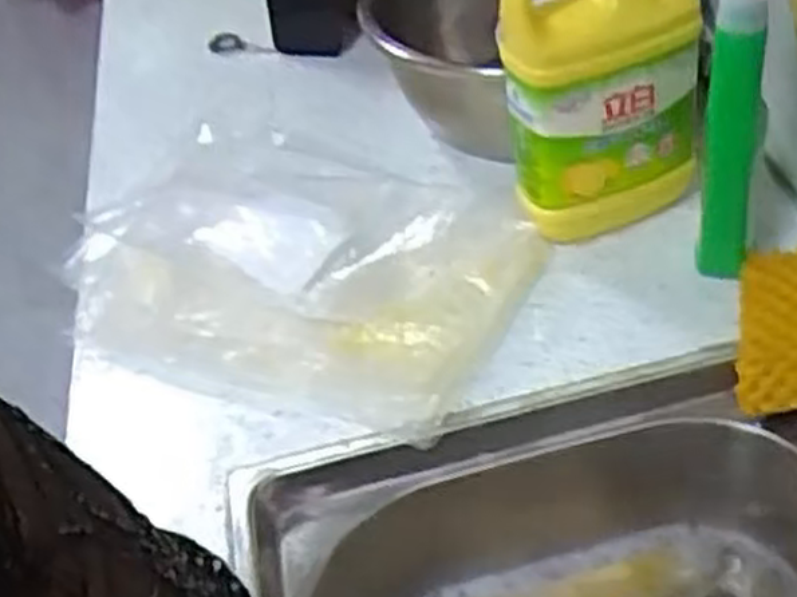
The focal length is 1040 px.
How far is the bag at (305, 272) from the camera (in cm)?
72.0
